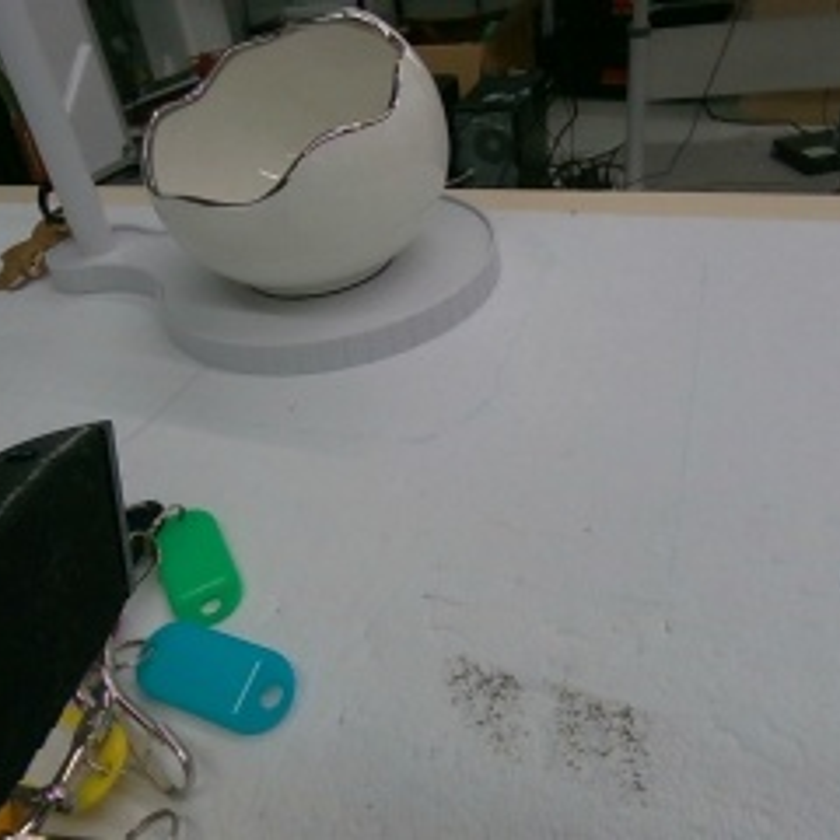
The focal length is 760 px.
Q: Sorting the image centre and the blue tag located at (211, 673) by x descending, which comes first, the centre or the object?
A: the centre
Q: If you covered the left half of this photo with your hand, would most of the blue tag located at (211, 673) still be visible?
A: no
